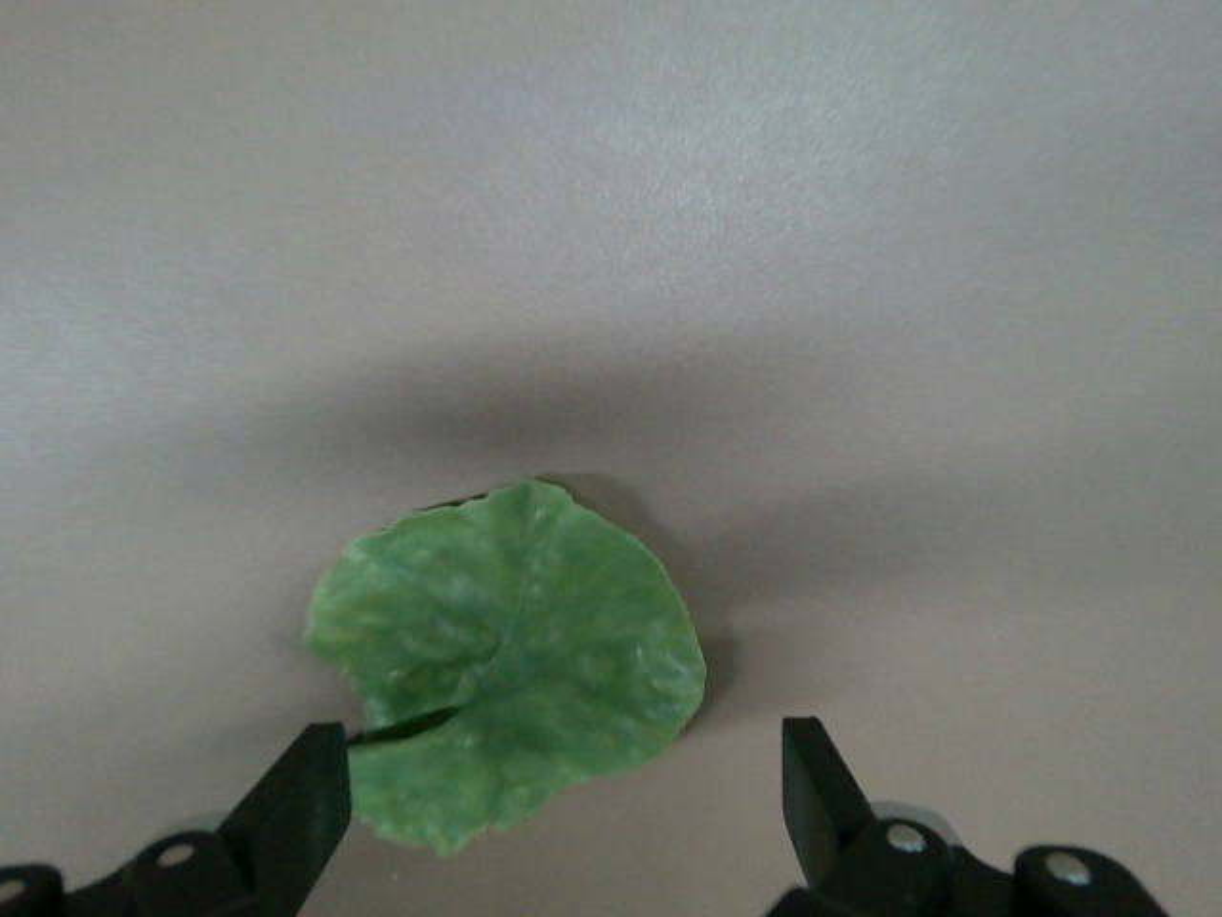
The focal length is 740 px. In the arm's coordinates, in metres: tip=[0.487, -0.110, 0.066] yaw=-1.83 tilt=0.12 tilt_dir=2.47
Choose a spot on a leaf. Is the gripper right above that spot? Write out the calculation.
Leaf: at (510, 616)
Going straight down, the gripper lands at: (588, 609)
Gap right in the image ≈ -0.024 m
Gap up in the image ≈ -0.003 m
Image right, in the arm's axes = (cos(yaw), sin(yaw)) = (cos(-1.83), sin(-1.83)) = (-0.256, -0.967)
Image up, in the arm's axes = (-sin(yaw), cos(yaw)) = (0.967, -0.256)
Move = gap right × image right + gap up × image up = -0.024 × (-0.256, -0.967) + (-0.003) × (0.967, -0.256) = (0.003, 0.024) m
Target = tip + move = (0.487, -0.110) + (0.003, 0.024) = (0.490, -0.086) m
Length of the move = √(0.003² + 0.024²) = 0.024 m
Lined up (within 0.02 m)? 0.024 ≥ 0.02, so no
